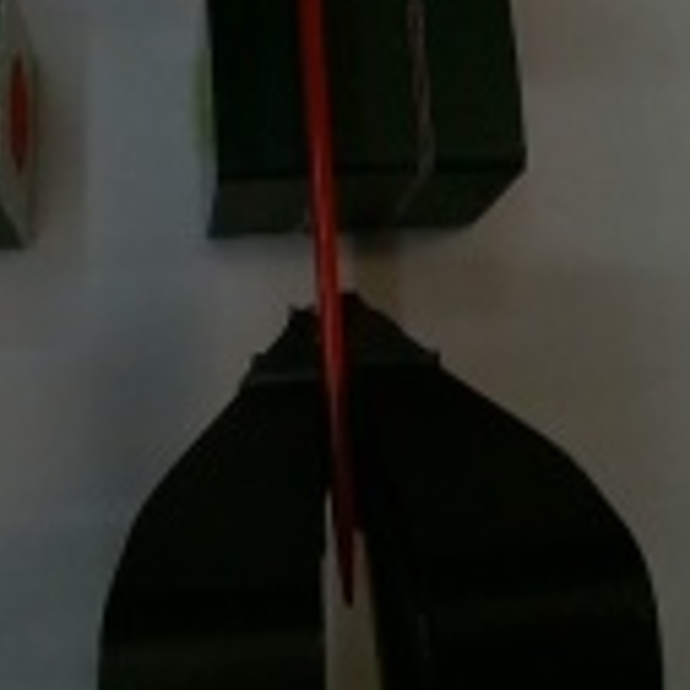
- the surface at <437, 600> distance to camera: 0.078 m
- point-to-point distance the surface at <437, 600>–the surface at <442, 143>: 0.089 m
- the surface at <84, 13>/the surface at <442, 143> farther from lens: the surface at <84, 13>
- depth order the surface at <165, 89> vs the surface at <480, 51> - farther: the surface at <165, 89>
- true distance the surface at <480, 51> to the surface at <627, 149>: 0.062 m
